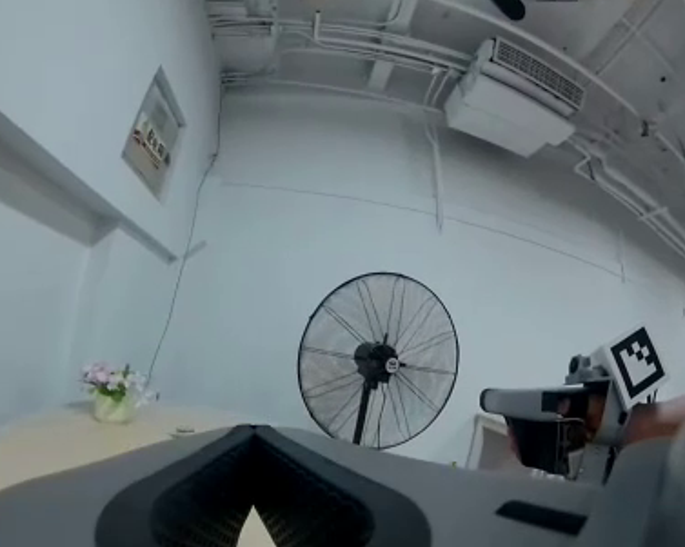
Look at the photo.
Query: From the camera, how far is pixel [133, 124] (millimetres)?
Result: Roughly 890 mm.
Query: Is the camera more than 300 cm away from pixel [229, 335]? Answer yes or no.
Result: No.
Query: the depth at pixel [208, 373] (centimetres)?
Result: Roughly 149.0 cm.
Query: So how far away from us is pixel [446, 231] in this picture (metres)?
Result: Roughly 2.162 m.
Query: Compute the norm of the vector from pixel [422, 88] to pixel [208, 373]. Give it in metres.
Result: Roughly 2.876 m.
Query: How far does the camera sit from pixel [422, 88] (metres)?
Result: Roughly 2.297 m.
